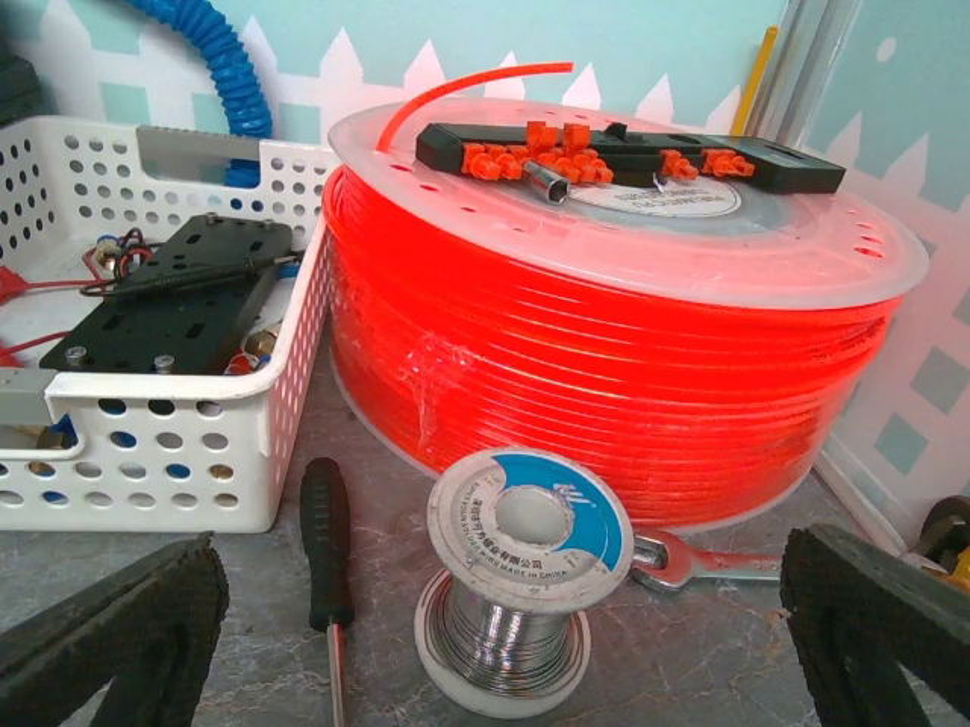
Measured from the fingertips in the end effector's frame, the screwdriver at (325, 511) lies 64 millimeters left, 84 millimeters down and 107 millimeters forward.
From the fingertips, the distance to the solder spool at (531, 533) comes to 89 millimeters.
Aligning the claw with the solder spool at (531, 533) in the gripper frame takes 13 millimeters right and 56 millimeters down.
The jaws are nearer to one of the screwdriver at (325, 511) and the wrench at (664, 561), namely the screwdriver.
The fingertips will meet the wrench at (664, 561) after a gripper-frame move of 75 millimeters right, 115 millimeters down and 114 millimeters forward.
